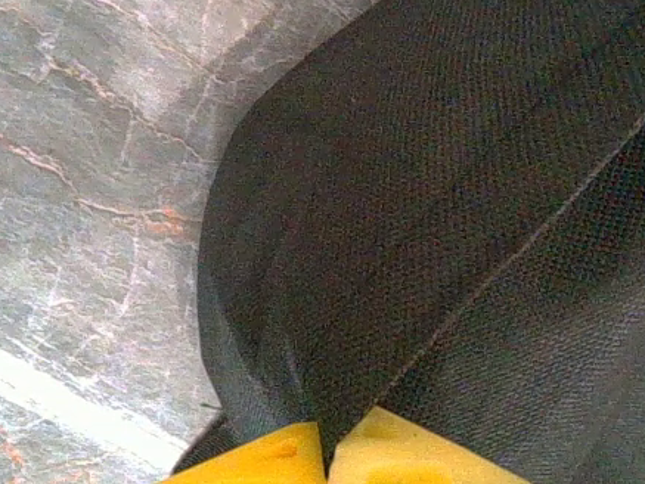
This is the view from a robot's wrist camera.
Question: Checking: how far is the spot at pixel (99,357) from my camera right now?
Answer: 18.9 cm

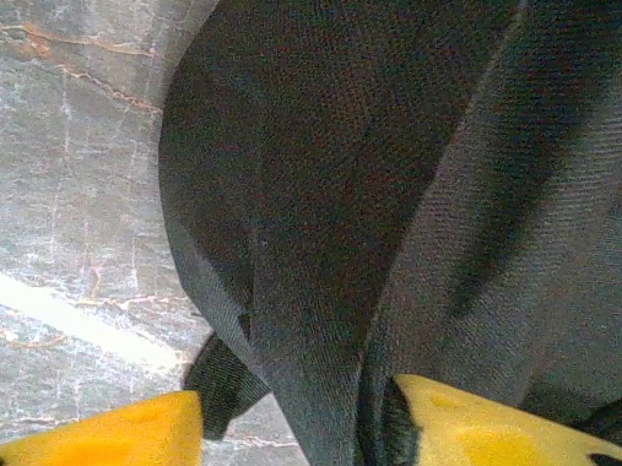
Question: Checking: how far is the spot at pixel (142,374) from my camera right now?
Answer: 20.1 cm

